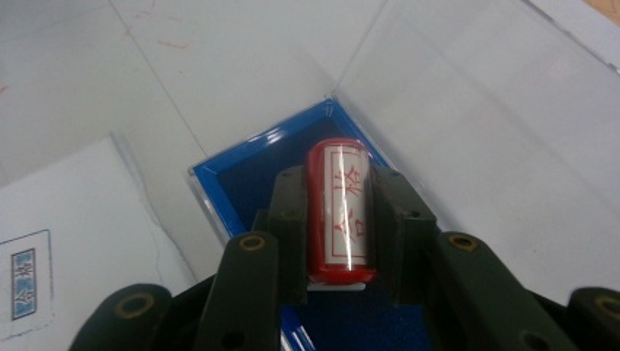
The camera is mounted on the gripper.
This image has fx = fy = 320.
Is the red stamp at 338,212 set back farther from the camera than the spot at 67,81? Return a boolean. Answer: false
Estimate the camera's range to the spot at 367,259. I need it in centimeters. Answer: ~8.5 cm
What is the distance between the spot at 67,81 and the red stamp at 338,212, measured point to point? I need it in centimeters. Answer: ~19.6 cm
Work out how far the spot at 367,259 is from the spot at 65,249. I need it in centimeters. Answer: ~14.4 cm
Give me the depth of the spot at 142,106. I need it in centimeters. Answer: ~18.5 cm
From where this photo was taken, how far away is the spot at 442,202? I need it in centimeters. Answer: ~16.9 cm
